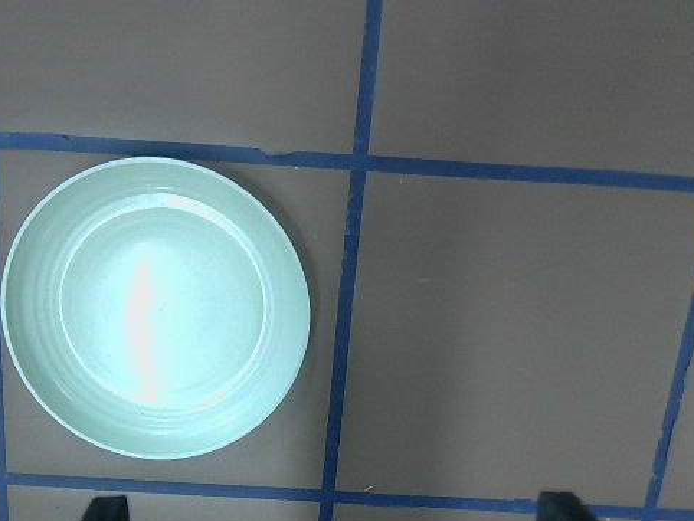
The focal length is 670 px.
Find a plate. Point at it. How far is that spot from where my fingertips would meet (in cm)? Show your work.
Where the fingertips would meet: at (331, 507), depth ≈ 15.9 cm
Plate: at (154, 305), depth ≈ 44.8 cm
Ahead = object depth - fingertip depth = 44.8 - 15.9 = 28.9 cm
Right of the fingertips ≈ -9.7 cm
Down from the fingertips ≈ -6.4 cm
Straight-line distance = sqrt(ahead^2 + right^2 + down^2) = sqrt(28.9^2 + (-9.7)^2 + (-6.4)^2) = 31.1 cm
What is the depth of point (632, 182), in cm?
43.6
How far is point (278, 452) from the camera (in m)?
0.483
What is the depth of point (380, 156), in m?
0.432
